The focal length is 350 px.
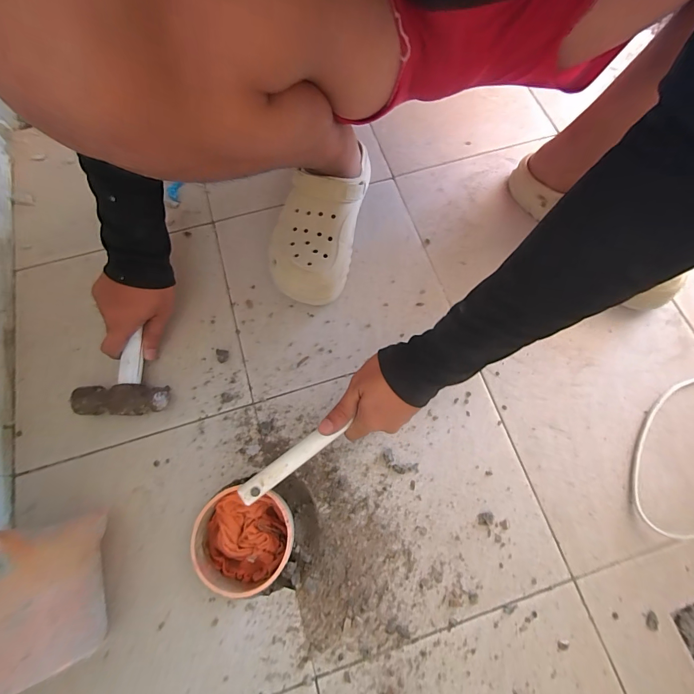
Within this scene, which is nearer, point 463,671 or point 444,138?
point 463,671

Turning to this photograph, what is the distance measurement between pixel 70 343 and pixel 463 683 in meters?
0.623

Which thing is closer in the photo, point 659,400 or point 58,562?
point 58,562

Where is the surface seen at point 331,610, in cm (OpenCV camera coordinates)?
(-1.7, 28.5, 38.1)

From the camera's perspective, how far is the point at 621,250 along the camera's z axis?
0.237 m

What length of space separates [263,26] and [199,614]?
1.659ft

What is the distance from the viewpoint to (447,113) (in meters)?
0.613

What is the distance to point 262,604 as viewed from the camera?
38.6 cm

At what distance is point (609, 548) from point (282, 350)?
17.83 inches

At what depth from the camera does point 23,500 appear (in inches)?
16.56

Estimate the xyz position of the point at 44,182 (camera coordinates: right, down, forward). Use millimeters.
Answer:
(-495, -269, 577)

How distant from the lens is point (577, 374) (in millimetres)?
465

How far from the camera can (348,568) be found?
39.4cm

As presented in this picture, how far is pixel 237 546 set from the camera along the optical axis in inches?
16.09

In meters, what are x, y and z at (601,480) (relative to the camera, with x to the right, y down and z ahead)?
(0.307, 0.160, 0.424)

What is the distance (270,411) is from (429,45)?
430mm

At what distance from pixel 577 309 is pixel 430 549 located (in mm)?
304

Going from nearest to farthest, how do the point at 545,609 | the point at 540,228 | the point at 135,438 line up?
the point at 540,228
the point at 545,609
the point at 135,438

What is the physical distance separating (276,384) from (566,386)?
380 millimetres

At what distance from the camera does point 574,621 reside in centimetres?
37.8

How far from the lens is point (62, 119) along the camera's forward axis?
6.20 inches

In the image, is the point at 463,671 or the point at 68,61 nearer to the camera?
the point at 68,61

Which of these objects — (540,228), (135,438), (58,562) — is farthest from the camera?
(135,438)
